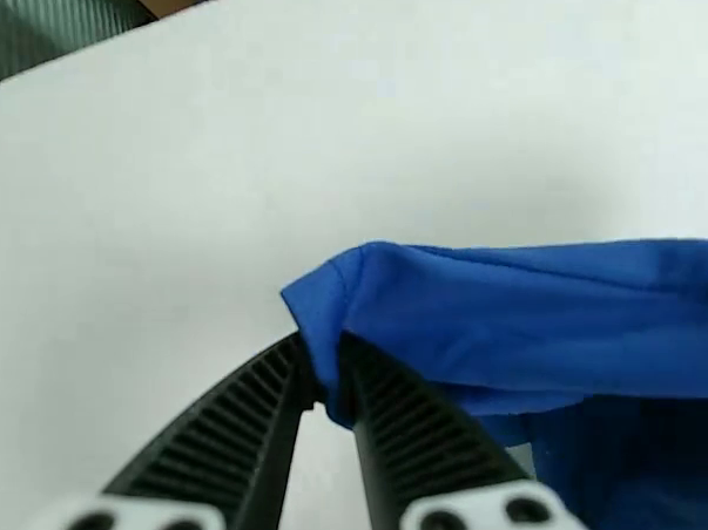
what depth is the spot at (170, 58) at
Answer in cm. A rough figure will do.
Close to 39 centimetres.
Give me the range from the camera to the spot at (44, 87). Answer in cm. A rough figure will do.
Roughly 41 centimetres.
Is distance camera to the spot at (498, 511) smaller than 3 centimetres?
No.
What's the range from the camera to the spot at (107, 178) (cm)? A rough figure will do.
It's 38 centimetres away.
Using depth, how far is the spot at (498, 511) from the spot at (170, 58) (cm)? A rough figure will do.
They're about 40 centimetres apart.
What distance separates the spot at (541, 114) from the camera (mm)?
I'd say 335 millimetres.
